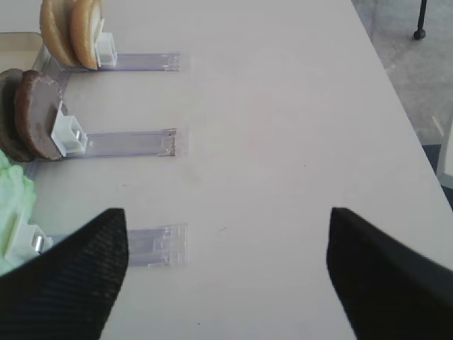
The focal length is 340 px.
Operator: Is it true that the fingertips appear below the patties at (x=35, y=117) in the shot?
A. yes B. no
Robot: A
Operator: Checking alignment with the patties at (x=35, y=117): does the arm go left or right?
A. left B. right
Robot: A
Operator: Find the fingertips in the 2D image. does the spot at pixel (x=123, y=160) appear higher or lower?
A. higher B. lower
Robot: A
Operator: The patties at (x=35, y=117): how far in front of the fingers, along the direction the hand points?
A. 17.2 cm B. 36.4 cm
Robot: A
